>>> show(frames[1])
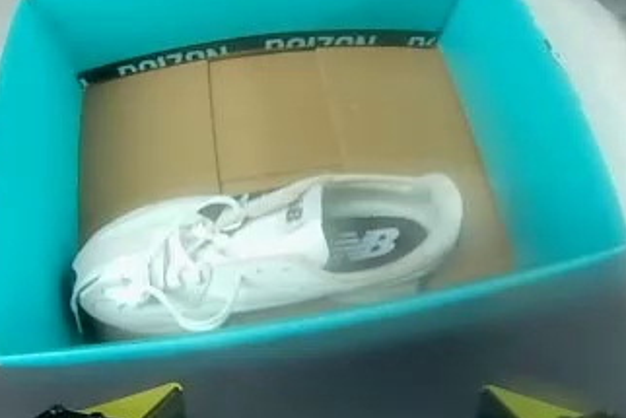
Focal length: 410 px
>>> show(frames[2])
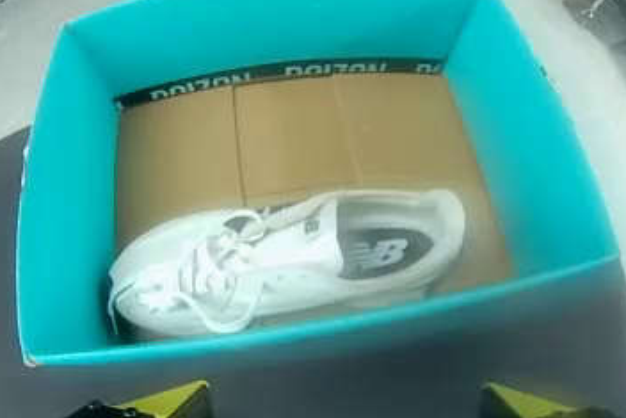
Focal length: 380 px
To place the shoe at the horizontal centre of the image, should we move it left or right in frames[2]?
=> right
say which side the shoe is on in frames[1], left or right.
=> left
